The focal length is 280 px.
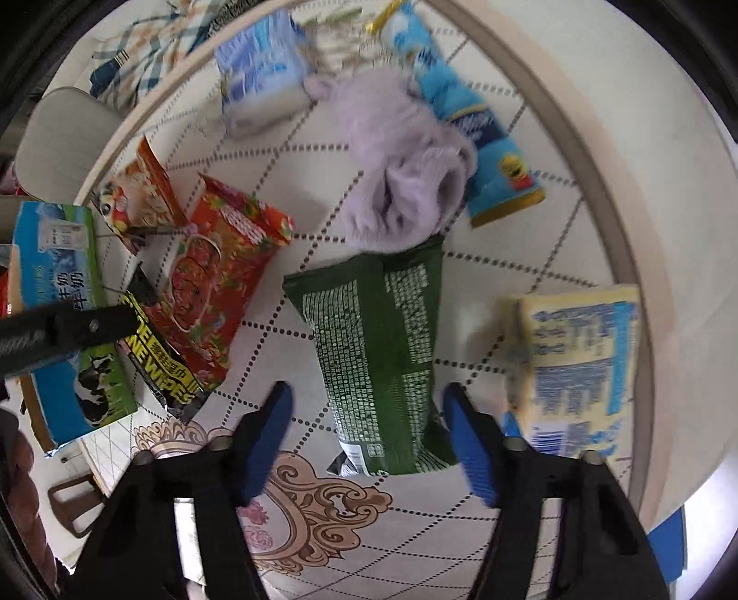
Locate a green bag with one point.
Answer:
[382,331]

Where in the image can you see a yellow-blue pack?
[581,370]

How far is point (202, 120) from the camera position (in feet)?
0.807

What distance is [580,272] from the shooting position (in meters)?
0.170

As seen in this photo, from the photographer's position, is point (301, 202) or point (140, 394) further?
point (140, 394)

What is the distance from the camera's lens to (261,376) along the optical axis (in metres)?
0.231

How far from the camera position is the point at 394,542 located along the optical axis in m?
0.212

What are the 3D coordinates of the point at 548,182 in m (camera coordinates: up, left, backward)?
(0.102, -0.142, -0.170)

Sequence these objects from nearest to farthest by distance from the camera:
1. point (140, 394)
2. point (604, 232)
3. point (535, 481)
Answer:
1. point (535, 481)
2. point (604, 232)
3. point (140, 394)

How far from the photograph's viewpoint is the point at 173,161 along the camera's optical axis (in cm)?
25.2

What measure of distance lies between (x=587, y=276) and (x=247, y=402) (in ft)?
1.012

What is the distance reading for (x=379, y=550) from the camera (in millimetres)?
216

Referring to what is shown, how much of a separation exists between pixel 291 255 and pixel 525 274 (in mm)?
180

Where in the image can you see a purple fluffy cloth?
[401,185]

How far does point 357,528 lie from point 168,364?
0.240m

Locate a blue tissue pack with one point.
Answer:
[258,74]

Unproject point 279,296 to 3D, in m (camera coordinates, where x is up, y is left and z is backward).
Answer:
(0.014, 0.071, -0.224)

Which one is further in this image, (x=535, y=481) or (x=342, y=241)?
(x=342, y=241)

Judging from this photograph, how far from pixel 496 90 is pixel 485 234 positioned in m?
0.143

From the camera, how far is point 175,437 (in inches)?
10.50

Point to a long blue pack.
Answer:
(469, 120)

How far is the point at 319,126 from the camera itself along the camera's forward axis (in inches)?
8.51
